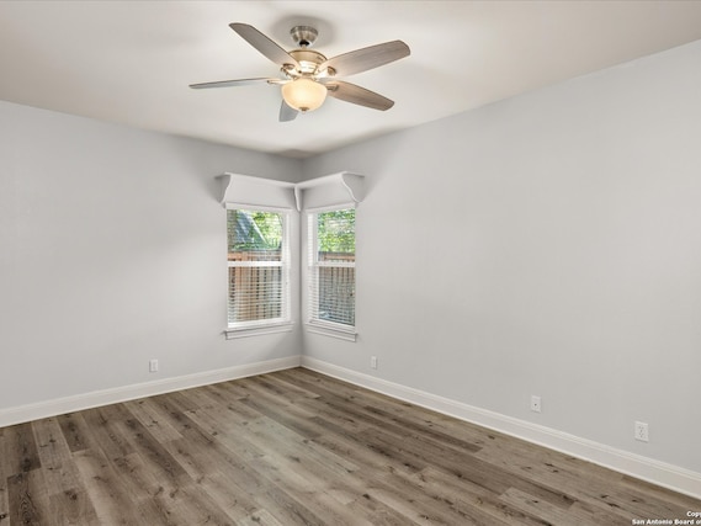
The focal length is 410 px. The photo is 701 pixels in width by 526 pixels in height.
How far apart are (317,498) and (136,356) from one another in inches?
100

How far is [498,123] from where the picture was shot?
334 centimetres

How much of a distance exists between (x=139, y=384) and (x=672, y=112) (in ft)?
15.5

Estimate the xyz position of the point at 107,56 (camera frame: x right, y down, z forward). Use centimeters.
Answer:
(-151, -129, 256)

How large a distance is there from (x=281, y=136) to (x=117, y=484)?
3.25 metres

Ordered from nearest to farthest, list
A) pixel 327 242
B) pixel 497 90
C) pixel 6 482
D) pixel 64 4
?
pixel 64 4 < pixel 6 482 < pixel 497 90 < pixel 327 242

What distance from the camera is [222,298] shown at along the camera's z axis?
458 centimetres

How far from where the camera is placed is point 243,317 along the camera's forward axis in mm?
4819

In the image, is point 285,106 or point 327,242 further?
point 327,242

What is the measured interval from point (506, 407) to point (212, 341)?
119 inches

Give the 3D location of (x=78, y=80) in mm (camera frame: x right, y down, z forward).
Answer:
(-1939, -1298, 2923)

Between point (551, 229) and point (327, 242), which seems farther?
point (327, 242)

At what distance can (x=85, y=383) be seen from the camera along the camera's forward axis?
369 cm

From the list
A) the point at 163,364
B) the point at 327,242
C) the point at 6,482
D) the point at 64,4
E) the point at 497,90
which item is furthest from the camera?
the point at 327,242

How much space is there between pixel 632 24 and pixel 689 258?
1348mm

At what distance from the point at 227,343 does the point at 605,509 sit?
366cm

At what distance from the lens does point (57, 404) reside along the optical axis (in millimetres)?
3528

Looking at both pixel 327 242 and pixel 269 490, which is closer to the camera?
pixel 269 490

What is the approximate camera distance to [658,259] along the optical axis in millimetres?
2542

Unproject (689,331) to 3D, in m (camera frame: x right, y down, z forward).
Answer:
(1.97, 0.40, 2.44)

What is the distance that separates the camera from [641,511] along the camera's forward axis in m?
2.23

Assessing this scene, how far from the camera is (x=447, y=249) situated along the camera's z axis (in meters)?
3.68

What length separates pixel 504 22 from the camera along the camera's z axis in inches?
87.6
